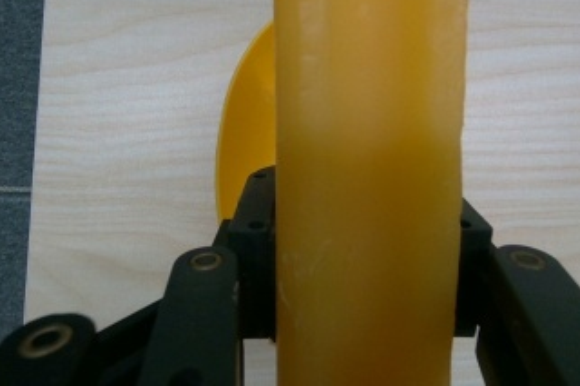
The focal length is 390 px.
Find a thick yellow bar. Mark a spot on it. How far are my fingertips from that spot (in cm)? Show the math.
Where the fingertips would meet: at (343, 194), depth ≈ 11.4 cm
Thick yellow bar: at (372, 4), depth ≈ 5.9 cm
Forward = object depth − fingertip depth = 5.9 − 11.4 = -5.5 cm
Right of the fingertips ≈ 0.0 cm
Down from the fingertips ≈ -3.2 cm
Straight-line distance = √(forward² + right² + down²) = √((-5.5)² + 0.0² + (-3.2)²) = 6.4 cm
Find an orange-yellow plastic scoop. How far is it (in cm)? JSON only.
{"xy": [234, 167], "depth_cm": 13.2}
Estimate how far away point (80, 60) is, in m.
0.189
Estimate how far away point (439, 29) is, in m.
0.062
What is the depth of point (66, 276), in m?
0.178
